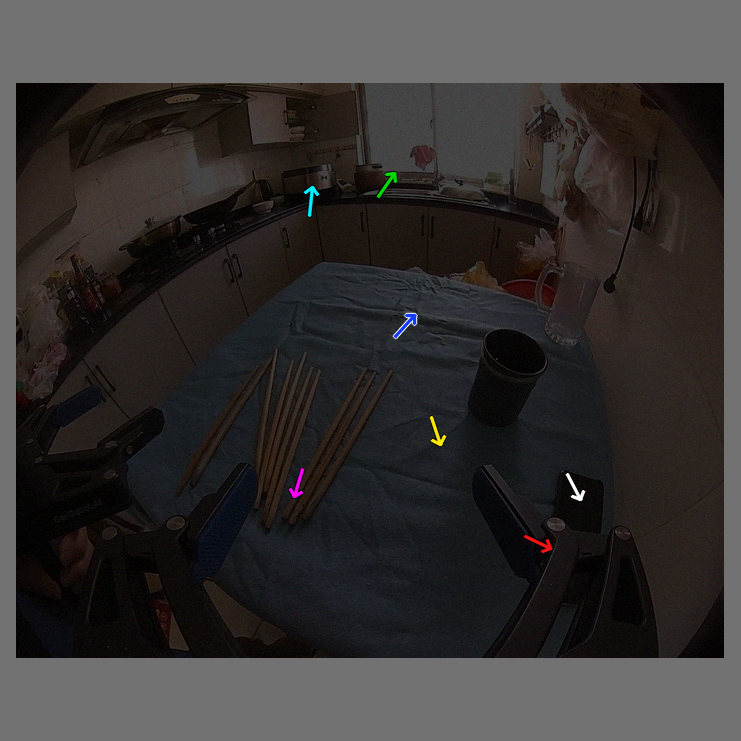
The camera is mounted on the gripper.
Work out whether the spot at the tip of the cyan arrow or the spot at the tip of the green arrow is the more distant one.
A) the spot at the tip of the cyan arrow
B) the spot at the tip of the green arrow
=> B
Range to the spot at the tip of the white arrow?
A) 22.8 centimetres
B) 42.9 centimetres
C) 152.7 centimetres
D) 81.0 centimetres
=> A
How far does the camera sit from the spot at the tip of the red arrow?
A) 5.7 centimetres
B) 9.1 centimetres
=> A
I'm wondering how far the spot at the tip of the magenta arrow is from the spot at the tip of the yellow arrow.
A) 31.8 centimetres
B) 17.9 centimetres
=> B
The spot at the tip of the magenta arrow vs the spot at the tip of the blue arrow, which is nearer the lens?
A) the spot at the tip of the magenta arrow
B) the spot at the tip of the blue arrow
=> A
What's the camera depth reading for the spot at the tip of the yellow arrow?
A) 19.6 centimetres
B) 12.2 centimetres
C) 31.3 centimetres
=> C
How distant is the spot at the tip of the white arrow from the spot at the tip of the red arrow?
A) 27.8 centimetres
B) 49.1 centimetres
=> A
